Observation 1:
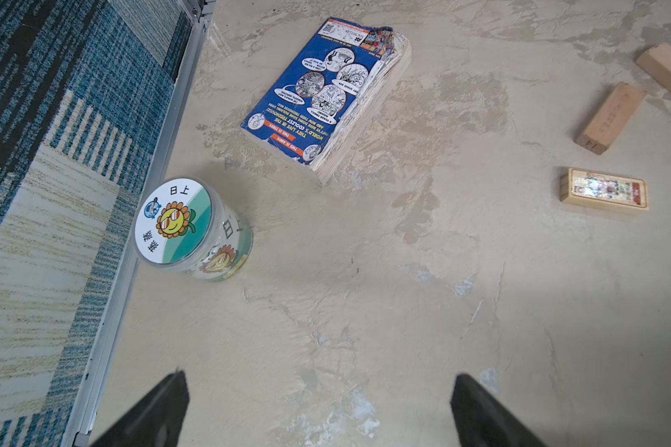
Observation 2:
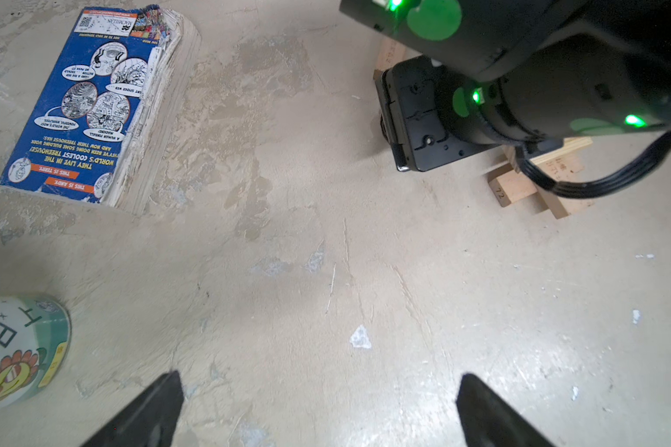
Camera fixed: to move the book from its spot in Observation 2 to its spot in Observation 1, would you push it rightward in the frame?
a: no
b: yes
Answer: b
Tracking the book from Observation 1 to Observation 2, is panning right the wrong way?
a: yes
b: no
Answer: a
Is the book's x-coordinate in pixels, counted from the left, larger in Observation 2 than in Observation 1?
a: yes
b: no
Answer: b
